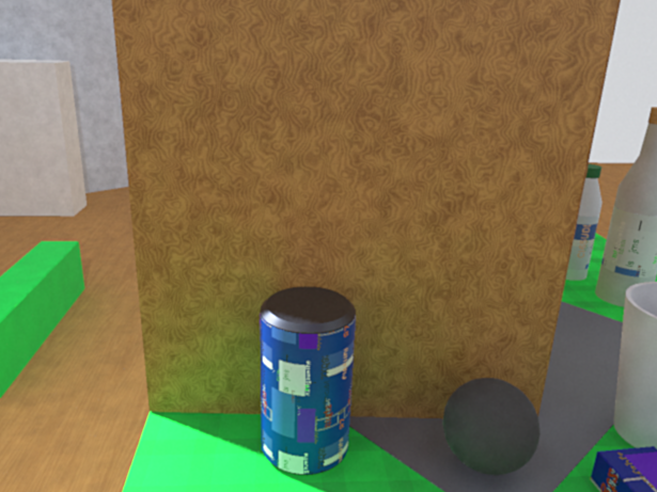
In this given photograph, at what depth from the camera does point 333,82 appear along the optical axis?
1.204 ft

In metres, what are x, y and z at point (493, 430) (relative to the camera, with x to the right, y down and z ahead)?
(0.109, 0.123, 0.374)

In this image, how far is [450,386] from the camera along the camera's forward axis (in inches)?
17.82

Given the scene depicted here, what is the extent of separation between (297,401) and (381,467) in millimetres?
91

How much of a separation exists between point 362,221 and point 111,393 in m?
1.522

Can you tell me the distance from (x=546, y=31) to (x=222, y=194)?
24.0 centimetres

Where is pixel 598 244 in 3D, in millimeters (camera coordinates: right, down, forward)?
(424, -2, 886)

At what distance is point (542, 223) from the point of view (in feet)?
1.329

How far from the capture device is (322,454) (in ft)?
1.280

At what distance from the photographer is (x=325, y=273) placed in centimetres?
41.5

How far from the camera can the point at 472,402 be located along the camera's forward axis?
38.7 centimetres

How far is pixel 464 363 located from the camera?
0.445 metres

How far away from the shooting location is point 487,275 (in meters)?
0.419

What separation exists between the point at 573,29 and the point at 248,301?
0.290m

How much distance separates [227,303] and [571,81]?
0.287 meters

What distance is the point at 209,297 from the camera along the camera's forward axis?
1.378ft

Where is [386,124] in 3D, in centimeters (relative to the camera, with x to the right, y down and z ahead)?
(3.9, -8.3, 37.8)
